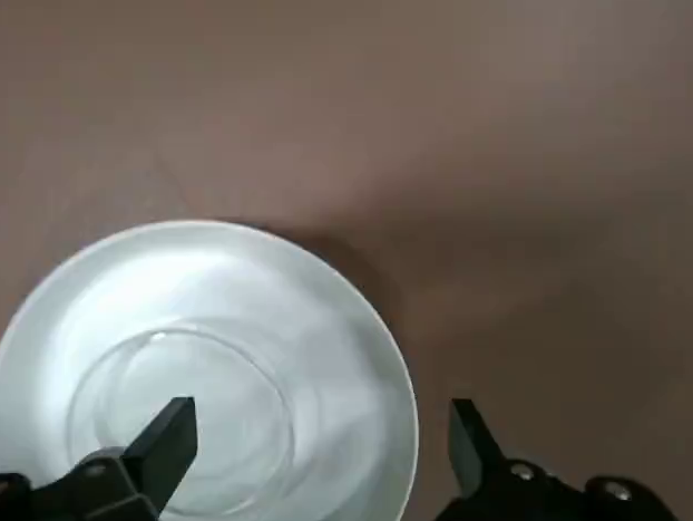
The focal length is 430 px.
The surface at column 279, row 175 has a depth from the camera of 7.5 in.
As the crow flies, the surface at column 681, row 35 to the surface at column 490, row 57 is 3.2 in.
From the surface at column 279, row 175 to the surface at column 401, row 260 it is 2.6 in.
